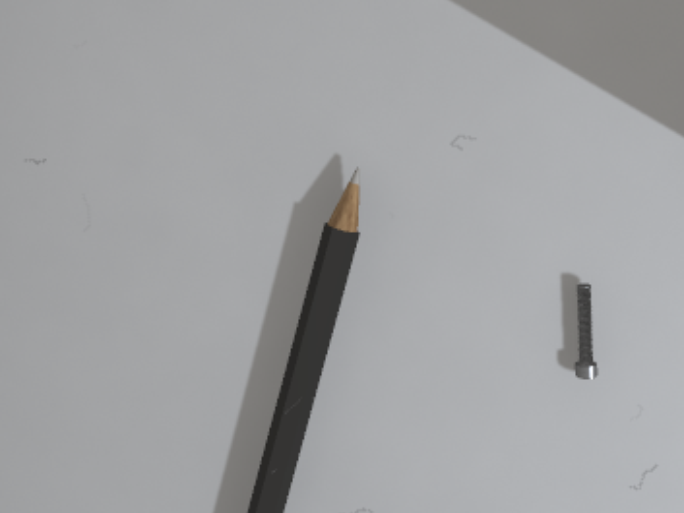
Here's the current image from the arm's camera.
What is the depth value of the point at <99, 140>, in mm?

251 mm, roughly.

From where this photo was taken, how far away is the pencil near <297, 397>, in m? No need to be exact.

It's roughly 0.25 m from the lens.

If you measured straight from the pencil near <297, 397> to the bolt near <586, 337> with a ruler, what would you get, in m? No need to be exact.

0.08 m or so.

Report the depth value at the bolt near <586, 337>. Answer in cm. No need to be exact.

Maybe 25 cm.

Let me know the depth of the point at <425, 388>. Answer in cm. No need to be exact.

Estimated at 26 cm.

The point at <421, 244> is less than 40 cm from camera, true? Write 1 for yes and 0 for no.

1

